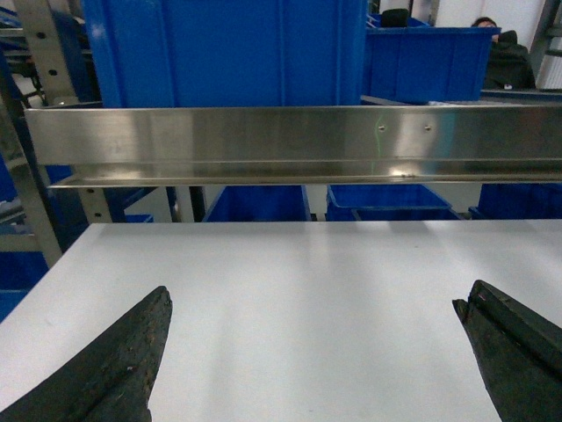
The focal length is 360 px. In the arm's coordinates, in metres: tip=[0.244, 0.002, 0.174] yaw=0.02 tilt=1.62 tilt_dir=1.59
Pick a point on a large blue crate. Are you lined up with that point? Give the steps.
Large blue crate: pixel (225, 53)
Where the gripper would land if lowered straight down: below the picture
Gap right in the picture ~ -0.080 m
Gap up in the picture ~ 0.379 m
Picture right, in the arm's axes = (cos(yaw), sin(yaw)) = (cos(0.02), sin(0.02)) = (1.000, 0.020)
Picture up, in the arm's axes = (-sin(yaw), cos(yaw)) = (-0.020, 1.000)
Move = gap right * picture right + gap up * picture up = -0.080 * (1.000, 0.020) + 0.379 * (-0.020, 1.000) = (-0.088, 0.377) m
New position = tip + move = (0.244, 0.002) + (-0.088, 0.377) = (0.156, 0.379) m
Distance to move = sqrt((-0.088)**2 + 0.377**2) = 0.387 m
Lined up (within 0.02 m)? 0.387 >= 0.02, so no
